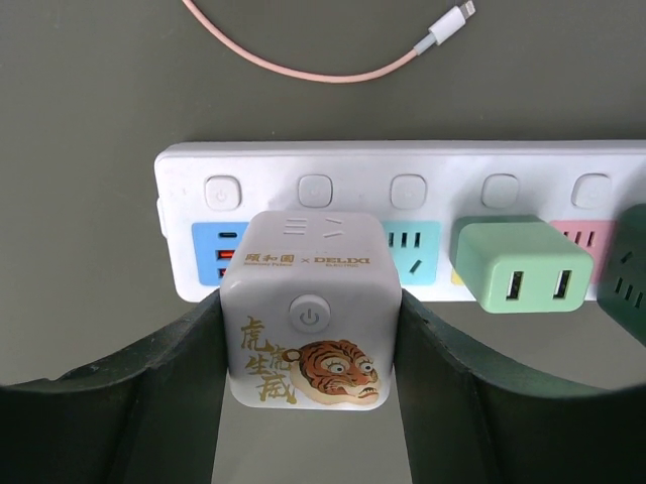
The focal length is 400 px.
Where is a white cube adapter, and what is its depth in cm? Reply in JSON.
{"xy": [308, 304], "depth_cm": 11.9}
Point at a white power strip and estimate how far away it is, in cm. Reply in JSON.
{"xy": [404, 166], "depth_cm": 17.1}
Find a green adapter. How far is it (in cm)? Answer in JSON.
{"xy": [510, 262], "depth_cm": 14.3}
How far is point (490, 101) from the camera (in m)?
0.189
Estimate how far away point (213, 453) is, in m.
0.120
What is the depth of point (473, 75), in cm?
18.4
